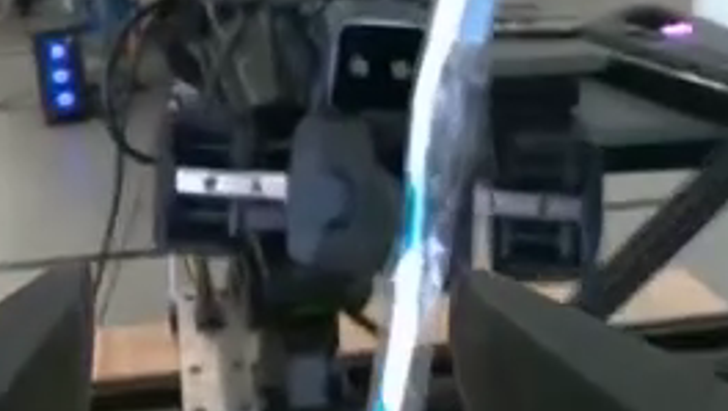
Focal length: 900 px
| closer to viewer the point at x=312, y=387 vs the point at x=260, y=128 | The point at x=260, y=128. |
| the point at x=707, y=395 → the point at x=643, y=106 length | 1033 millimetres. |
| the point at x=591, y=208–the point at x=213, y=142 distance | 160 millimetres. |
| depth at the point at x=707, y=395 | 79 millimetres. |
